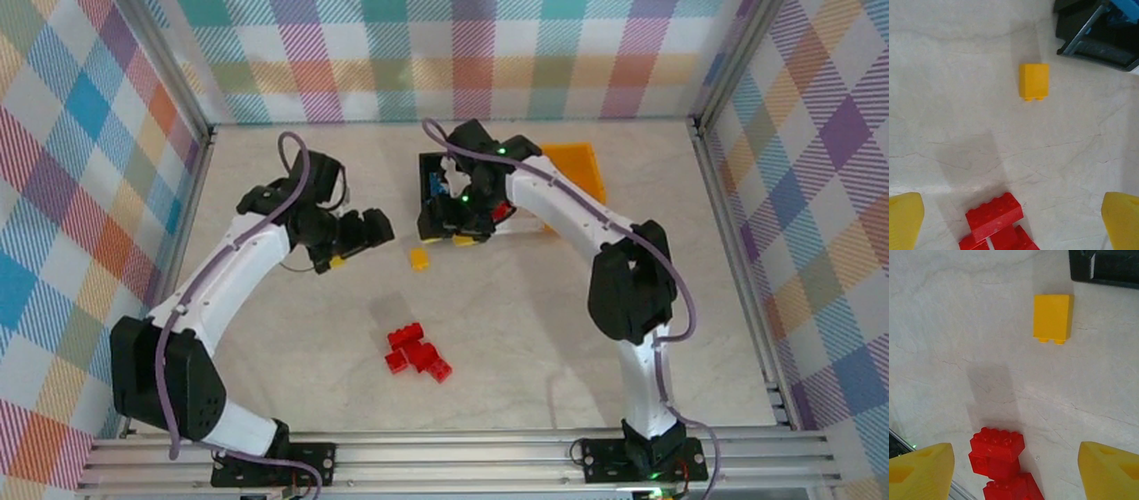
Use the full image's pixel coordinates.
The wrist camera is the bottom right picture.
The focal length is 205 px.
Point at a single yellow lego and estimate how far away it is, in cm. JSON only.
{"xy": [1052, 316], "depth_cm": 17.8}
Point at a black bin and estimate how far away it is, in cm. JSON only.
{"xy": [1129, 271], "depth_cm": 12.3}
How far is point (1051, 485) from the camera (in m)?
0.259
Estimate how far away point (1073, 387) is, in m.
0.204
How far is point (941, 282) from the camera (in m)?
0.251
